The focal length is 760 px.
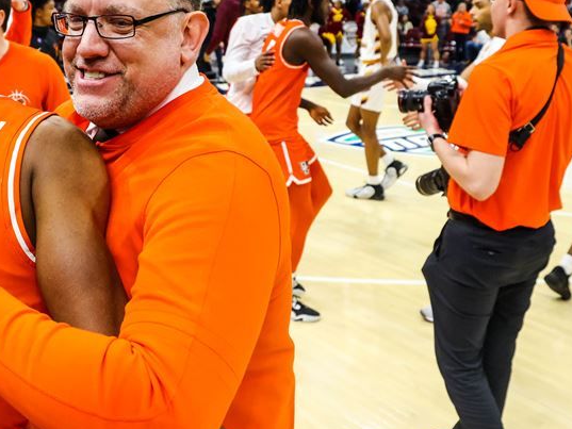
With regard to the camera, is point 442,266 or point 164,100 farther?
point 442,266

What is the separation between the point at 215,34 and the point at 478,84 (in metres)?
7.58

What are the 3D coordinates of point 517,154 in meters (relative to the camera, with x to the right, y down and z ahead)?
(0.70, -0.19, 2.41)

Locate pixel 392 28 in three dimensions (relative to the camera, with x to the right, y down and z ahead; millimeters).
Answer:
(944, -1680, 6879)

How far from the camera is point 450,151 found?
238cm

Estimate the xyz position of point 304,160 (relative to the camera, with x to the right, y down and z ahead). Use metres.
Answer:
(0.08, -0.27, 3.75)

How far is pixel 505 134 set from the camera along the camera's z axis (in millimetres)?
2317

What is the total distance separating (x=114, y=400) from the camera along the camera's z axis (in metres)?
0.93

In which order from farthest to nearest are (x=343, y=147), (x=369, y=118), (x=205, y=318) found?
(x=343, y=147) → (x=369, y=118) → (x=205, y=318)

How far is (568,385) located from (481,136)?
1818 millimetres

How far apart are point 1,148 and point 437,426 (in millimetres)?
2569

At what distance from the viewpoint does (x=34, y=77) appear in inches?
124

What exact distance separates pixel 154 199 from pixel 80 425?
32 centimetres

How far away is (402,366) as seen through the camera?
3742 millimetres

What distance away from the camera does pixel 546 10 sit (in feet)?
7.88

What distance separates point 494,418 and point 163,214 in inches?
70.3

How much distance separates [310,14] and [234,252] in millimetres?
3049

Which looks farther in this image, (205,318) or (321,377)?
(321,377)

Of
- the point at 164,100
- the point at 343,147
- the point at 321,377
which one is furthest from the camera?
the point at 343,147

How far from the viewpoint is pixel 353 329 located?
13.5 feet

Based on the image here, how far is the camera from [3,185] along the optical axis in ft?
3.64

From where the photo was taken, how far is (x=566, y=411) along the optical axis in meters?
3.43

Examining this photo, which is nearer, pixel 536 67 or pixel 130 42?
pixel 130 42
